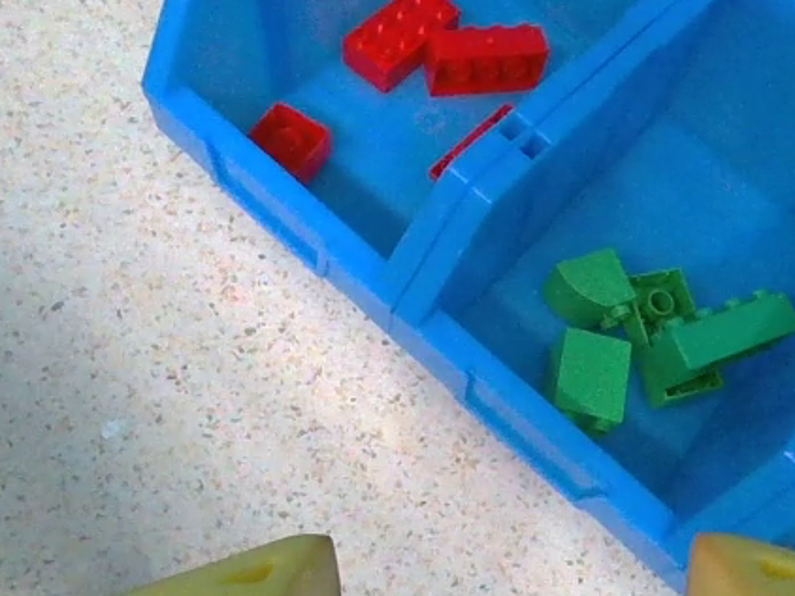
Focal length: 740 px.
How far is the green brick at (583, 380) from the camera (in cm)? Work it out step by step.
Actual span ≈ 3.5 cm
Edges: (548, 375), (626, 387)
Apparent span = √((626 - 548)² + (387 - 375)²) = 79 px
Distance = focal length · actual span / apparent span = 740 · 3.5 / 79 = 32.8 cm
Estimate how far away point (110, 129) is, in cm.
37.1
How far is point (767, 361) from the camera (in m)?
0.354
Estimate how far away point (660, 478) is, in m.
0.348
